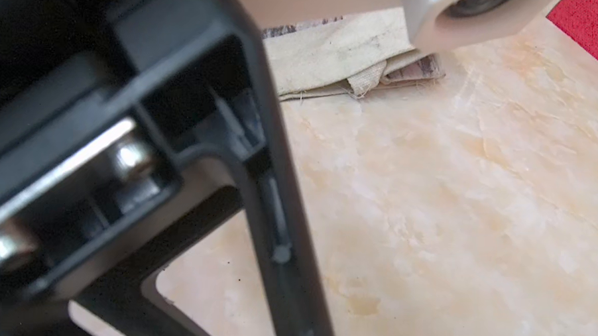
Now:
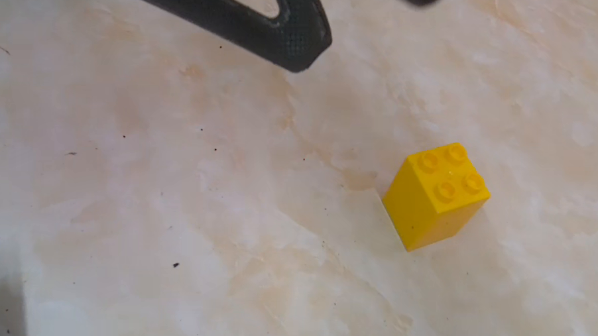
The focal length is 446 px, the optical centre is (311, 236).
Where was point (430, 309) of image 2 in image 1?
out of view
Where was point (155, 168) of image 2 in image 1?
[188, 297]
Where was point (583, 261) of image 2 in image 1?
out of view
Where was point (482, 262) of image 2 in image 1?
out of view
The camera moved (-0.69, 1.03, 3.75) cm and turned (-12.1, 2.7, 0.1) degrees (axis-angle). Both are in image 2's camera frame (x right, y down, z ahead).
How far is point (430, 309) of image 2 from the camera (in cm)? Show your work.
Match in image 1: out of view, so can't triangulate
Depth by eye ≈ 22.5 cm
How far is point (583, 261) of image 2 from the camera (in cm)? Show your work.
Match in image 1: out of view, so can't triangulate
Depth by eye ≈ 25.9 cm
